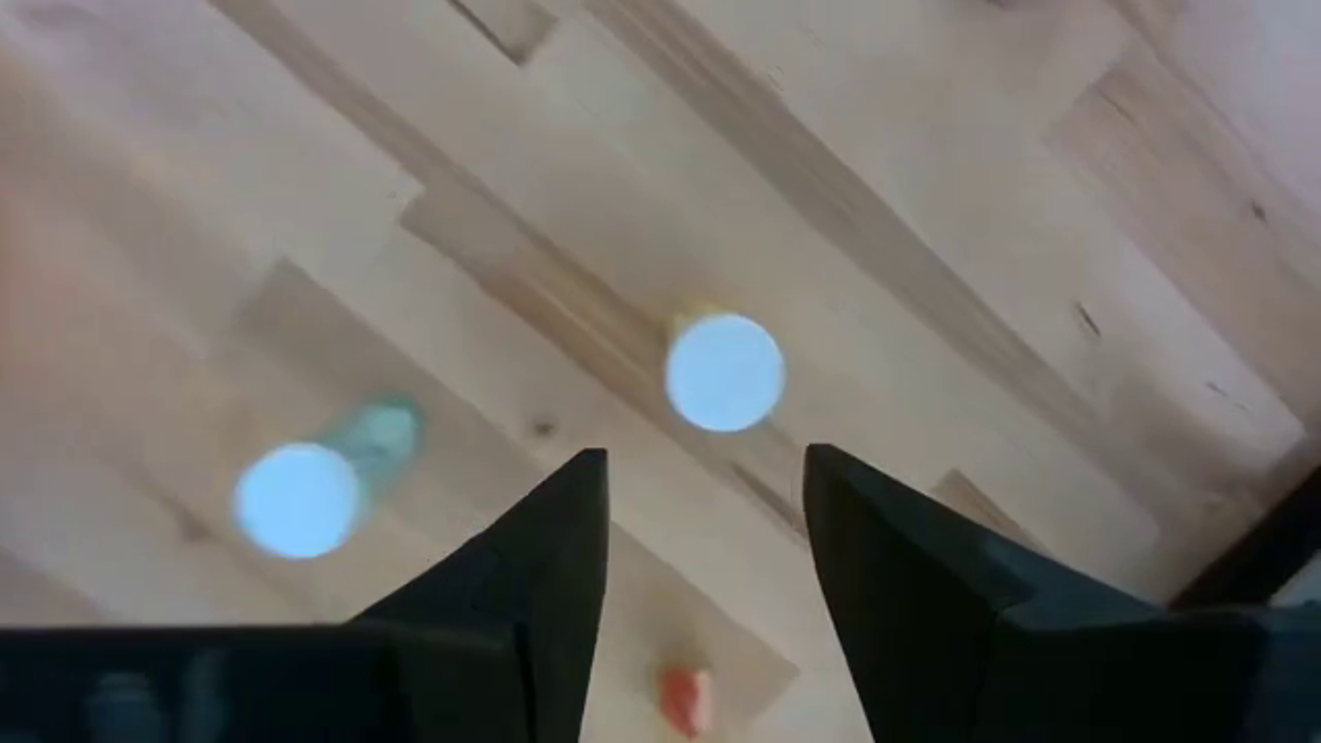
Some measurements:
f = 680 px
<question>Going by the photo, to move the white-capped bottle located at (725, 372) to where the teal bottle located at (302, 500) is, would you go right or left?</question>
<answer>left</answer>
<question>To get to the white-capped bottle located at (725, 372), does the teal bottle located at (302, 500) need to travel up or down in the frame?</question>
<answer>up</answer>
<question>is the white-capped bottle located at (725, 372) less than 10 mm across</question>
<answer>no</answer>
